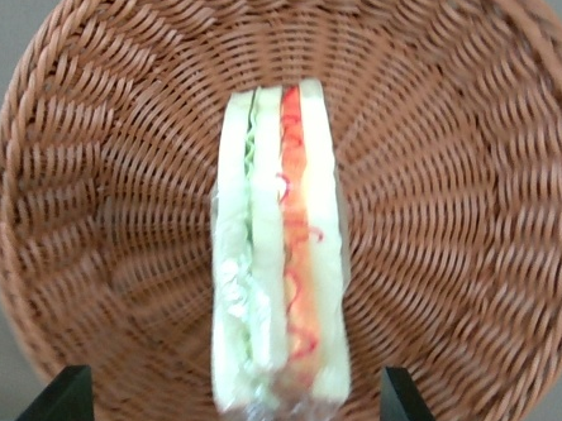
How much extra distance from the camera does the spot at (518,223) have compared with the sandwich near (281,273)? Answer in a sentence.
Relative to the sandwich near (281,273), the spot at (518,223) is further back by 79 millimeters.
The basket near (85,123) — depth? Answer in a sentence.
The distance from the camera to the basket near (85,123) is 250 millimeters.
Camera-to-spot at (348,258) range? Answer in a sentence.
The spot at (348,258) lies at roughly 195 millimeters from the camera.
